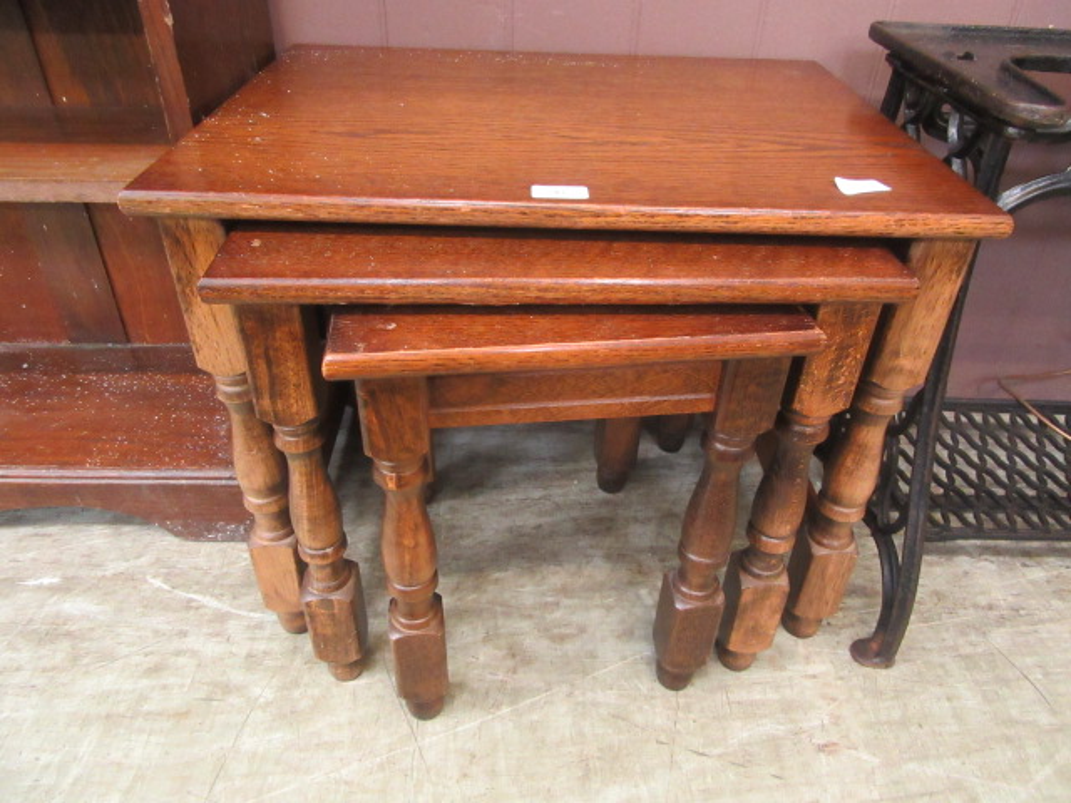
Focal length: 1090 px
How wide should I open the fingers to get around the black metal leg at (921, 465)?
Roughly 38 millimetres
Work out how far the turned table leg at (243, 420) is from the camera's viewpoint.
Roughly 903 millimetres
Range to the black metal leg at (921, 465)?
Roughly 990 millimetres
